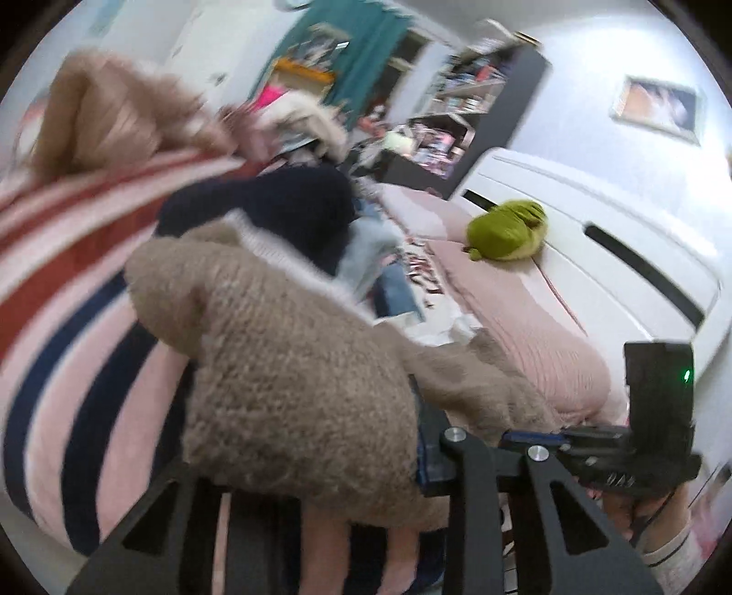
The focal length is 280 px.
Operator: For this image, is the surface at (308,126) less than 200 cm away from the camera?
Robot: yes
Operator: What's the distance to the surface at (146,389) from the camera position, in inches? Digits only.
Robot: 6
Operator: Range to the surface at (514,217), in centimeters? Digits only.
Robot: 72
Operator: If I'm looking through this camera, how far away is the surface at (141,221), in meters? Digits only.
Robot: 0.30
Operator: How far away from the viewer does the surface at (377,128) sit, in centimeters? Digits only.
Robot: 253
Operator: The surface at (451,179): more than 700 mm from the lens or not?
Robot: yes
